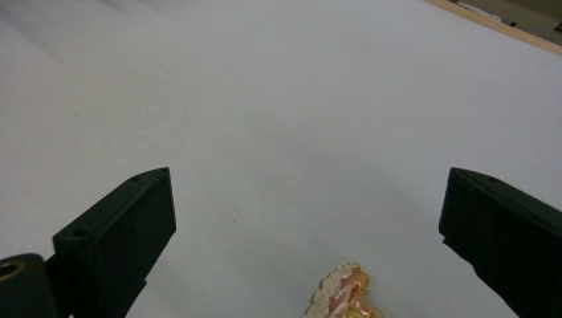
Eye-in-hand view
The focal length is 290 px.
How far off is the surface at x=365, y=151 from whoever took this picture (inches)? Roughly is fine. Format: JSON
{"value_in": 7}

camera to the surface at x=76, y=111 distance pls
In inches, please. Roughly is fine. Format: JSON
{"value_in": 7}

So which is further, the surface at x=501, y=135 or the surface at x=296, y=155? Format: JSON
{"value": "surface at x=501, y=135"}

The surface at x=414, y=164 or the surface at x=472, y=24: which one is nearer the camera? Format: JSON
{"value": "surface at x=414, y=164"}

